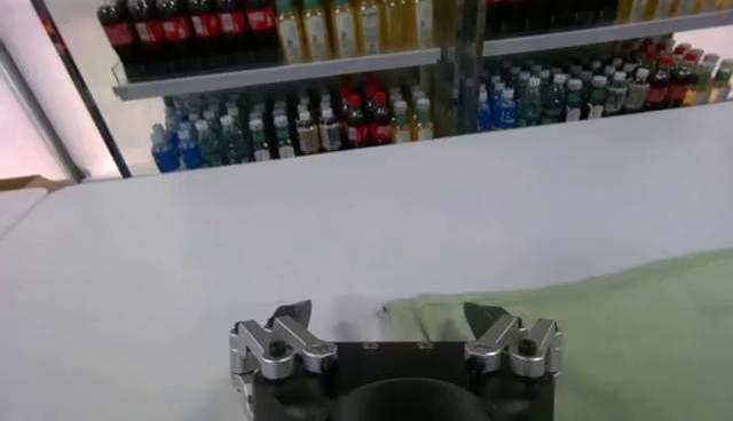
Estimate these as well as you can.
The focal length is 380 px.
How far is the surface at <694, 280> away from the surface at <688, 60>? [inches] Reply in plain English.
distance from the surface at <694, 280> to the surface at <688, 60> is roughly 52.1 inches
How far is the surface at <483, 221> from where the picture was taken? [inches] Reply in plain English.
From where the picture was taken, the surface at <483, 221> is about 12.4 inches away.
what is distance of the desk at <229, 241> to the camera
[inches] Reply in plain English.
The desk at <229, 241> appears at a camera distance of 12.5 inches.
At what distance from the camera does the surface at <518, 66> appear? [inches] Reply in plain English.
From the lens, the surface at <518, 66> is about 51.0 inches away.
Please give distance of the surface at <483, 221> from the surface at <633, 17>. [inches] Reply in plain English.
The estimated distance from the surface at <633, 17> to the surface at <483, 221> is 46.1 inches.
